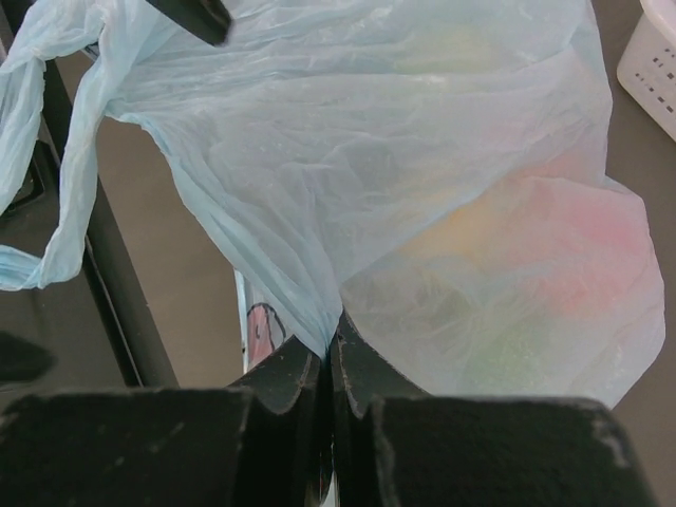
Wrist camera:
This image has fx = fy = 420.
In this image, is the surface at (x=200, y=436) over 0.02 metres away from the camera?
(a) No
(b) Yes
b
As seen in the photo, which lies farther from the camera: the surface at (x=656, y=486) or the surface at (x=477, y=473)?
(a) the surface at (x=656, y=486)
(b) the surface at (x=477, y=473)
a
Camera distance of the surface at (x=142, y=214)?
(a) 1.475 metres
(b) 0.354 metres
(c) 0.723 metres
b
Would you say the surface at (x=69, y=93) sits under 0.2 metres away from the camera?
(a) Yes
(b) No
b
which of the surface at (x=180, y=300) and the surface at (x=379, y=392) does the camera see from farther away
(a) the surface at (x=379, y=392)
(b) the surface at (x=180, y=300)
b
How long would a straight line from the surface at (x=69, y=93) to the surface at (x=180, y=300) be?
(a) 0.111 metres
(b) 0.414 metres
(c) 0.799 metres
(d) 0.214 metres
d
